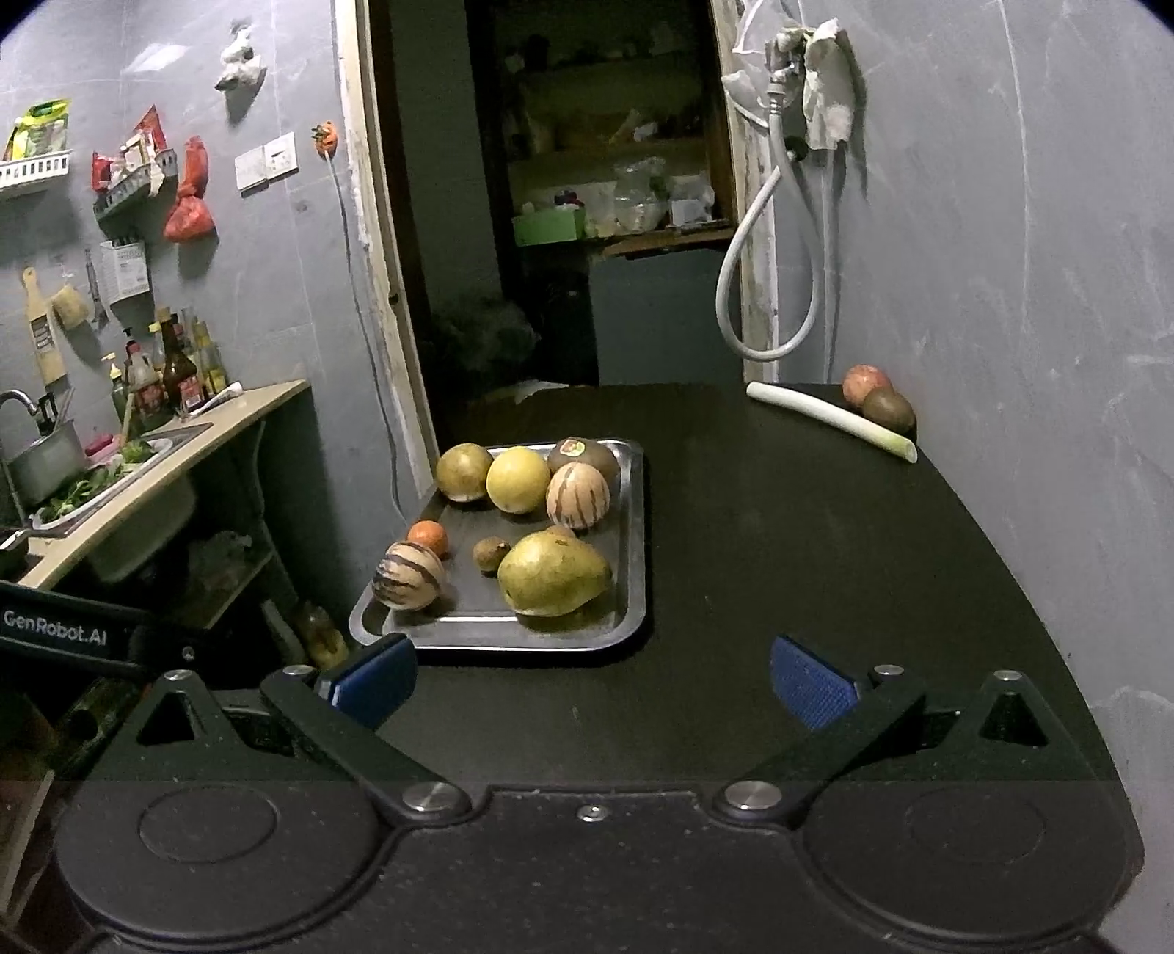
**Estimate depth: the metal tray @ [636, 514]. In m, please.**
0.442

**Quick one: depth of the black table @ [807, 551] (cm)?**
39.7

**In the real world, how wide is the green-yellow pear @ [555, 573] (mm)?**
68

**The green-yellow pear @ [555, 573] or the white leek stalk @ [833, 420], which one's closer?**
green-yellow pear

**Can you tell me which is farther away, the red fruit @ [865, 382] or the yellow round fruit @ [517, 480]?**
red fruit

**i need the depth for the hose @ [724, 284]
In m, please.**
0.781

